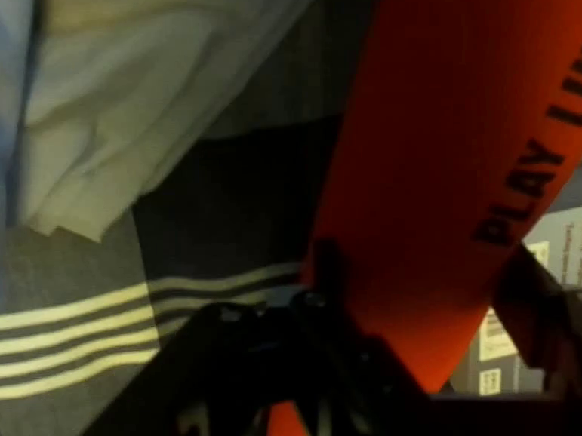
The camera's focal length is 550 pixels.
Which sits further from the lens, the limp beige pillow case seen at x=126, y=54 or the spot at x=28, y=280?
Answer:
The spot at x=28, y=280.
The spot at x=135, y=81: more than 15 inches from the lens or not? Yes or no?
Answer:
No.
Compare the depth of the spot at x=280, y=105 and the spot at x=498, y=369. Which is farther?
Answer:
The spot at x=498, y=369.
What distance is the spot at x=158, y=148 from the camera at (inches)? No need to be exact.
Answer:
~7 inches.
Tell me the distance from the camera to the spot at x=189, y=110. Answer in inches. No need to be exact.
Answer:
~7 inches.
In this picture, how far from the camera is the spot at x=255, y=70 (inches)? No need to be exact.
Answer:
~7 inches.
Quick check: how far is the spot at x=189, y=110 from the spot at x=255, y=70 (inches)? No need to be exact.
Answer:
~1 inch.
